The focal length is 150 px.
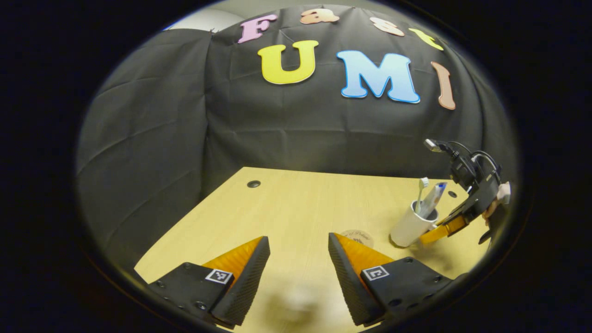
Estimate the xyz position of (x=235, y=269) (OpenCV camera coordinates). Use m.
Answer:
(-0.041, 0.075, 0.073)

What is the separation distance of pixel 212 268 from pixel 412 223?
14.72 inches

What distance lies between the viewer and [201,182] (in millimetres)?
944

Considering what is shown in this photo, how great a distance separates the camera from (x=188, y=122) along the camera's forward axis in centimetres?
72.1

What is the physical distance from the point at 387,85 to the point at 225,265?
86.5cm

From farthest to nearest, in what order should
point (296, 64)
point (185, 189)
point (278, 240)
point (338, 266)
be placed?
point (185, 189), point (296, 64), point (278, 240), point (338, 266)

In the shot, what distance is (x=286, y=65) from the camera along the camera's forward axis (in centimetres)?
59.0

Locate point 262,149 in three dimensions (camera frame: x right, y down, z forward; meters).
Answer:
(-0.189, -0.148, 0.820)

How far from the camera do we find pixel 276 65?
0.595 m

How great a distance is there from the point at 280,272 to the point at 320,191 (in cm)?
37.4

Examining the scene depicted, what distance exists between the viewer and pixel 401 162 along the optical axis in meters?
0.636

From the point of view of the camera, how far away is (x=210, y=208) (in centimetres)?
47.9

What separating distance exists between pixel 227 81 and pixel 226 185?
72.5 cm

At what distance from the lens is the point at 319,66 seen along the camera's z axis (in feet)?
1.855

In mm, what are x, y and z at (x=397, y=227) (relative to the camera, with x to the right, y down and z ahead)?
(260, 162, 288)

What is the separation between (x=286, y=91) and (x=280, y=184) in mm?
534

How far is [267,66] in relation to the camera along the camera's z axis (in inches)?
23.83

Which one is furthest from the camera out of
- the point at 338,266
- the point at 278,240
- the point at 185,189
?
the point at 185,189

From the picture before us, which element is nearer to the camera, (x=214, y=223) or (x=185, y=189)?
(x=214, y=223)

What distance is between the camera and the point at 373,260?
0.079 metres

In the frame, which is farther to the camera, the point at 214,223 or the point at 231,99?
the point at 231,99

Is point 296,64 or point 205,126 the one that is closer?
point 296,64

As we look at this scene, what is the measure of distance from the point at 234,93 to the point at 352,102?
0.668 meters
